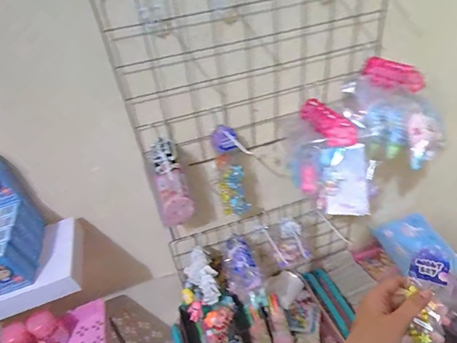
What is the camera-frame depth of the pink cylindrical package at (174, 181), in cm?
65.0
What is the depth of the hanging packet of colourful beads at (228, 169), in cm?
67.1
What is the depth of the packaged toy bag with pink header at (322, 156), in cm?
65.2
